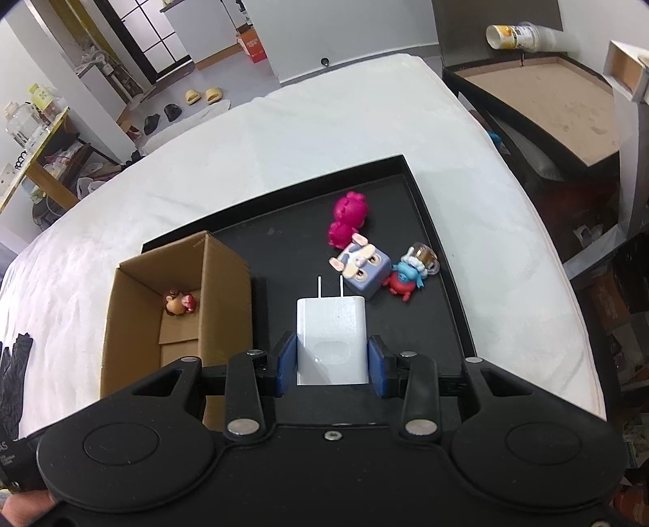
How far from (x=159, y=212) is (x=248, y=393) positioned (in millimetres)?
522

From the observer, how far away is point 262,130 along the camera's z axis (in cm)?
49.5

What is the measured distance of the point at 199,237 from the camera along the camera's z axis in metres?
0.283

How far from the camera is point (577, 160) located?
0.891 feet

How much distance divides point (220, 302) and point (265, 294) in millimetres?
86

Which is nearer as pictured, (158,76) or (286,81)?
(286,81)

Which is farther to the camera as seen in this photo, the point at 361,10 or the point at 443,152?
the point at 361,10

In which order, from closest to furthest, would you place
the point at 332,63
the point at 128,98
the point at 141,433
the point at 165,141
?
1. the point at 141,433
2. the point at 332,63
3. the point at 165,141
4. the point at 128,98

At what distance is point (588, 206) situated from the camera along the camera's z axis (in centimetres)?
44.4

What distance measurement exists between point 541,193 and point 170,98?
2.566 m

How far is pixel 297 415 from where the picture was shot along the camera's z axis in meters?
0.267

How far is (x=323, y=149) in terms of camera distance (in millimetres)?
425

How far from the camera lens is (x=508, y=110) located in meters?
0.356

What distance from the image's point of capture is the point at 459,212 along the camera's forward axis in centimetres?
31.4

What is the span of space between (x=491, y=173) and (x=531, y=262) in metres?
0.127

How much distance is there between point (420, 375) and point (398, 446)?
0.032 meters

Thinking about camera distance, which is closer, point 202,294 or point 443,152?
point 202,294

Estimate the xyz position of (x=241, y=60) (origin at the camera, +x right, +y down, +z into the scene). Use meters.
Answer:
(-0.686, -1.580, 1.821)

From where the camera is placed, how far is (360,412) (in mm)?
256

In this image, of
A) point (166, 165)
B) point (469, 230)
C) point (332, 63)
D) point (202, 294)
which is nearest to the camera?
point (202, 294)

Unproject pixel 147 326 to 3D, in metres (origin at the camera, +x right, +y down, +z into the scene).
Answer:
(-0.227, 0.071, 0.317)

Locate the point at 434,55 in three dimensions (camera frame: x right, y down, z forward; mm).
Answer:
(543, -1131, 1244)

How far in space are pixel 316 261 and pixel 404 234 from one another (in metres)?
0.101
